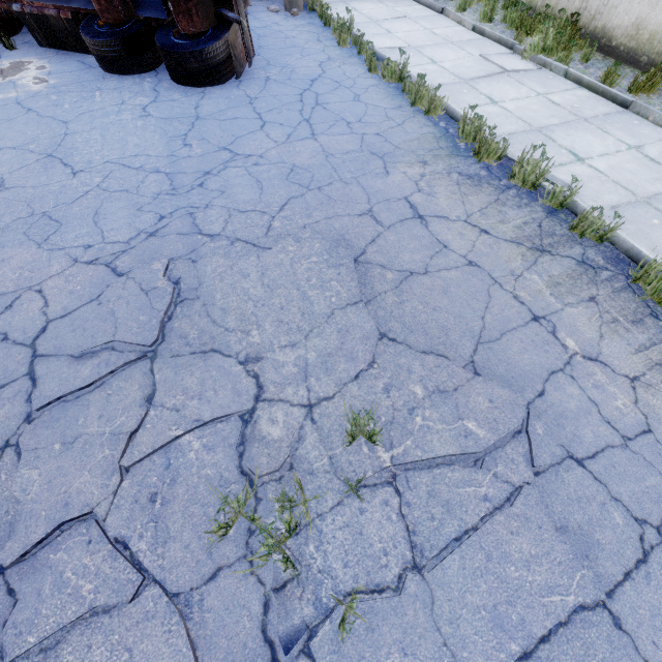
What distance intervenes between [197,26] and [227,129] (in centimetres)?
219

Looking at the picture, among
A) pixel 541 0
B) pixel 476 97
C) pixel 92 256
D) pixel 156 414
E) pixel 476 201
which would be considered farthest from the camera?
pixel 541 0

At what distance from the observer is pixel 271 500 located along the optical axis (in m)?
2.19

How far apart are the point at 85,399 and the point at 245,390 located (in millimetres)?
1262

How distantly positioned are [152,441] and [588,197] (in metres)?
5.59

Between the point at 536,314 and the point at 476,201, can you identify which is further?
the point at 476,201

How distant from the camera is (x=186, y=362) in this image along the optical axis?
2822 mm

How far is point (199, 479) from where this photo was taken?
2.28 meters

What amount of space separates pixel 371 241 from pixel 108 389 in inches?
115

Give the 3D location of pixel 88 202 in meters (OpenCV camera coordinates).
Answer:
(-2.98, -1.58, 4.06)

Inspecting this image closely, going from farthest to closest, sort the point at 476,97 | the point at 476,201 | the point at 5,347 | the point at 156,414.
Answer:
the point at 476,97
the point at 476,201
the point at 5,347
the point at 156,414

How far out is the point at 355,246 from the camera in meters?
3.69

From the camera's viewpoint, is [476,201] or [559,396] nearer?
[559,396]

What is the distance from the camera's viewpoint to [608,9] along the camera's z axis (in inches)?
275

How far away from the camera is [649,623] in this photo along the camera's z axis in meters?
1.92

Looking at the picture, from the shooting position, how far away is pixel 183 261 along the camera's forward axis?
352cm

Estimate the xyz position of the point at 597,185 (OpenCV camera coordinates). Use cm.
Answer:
(357, -195, 443)

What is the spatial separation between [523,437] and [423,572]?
1.20m

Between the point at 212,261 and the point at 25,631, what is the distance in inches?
115

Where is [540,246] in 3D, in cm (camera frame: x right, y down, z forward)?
(236, -95, 374)

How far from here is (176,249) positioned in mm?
3615

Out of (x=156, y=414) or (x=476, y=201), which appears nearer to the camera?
(x=156, y=414)

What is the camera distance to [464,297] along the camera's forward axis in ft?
10.8
